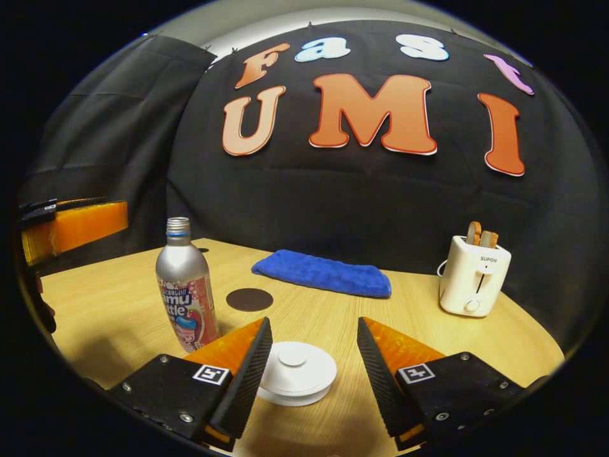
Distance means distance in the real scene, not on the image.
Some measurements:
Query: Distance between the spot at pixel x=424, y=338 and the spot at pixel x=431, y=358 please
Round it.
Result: 0.26 metres
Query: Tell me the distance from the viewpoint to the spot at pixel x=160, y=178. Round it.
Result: 0.80 metres
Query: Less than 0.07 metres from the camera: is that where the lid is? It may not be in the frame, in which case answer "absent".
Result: nope
